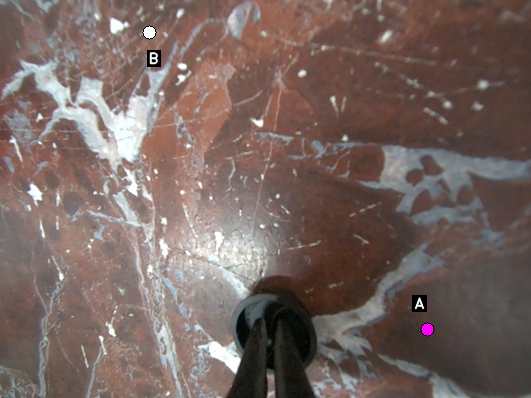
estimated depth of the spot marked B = 8.7 cm.
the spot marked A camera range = 8.1 cm.
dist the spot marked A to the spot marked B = 14.7 cm.
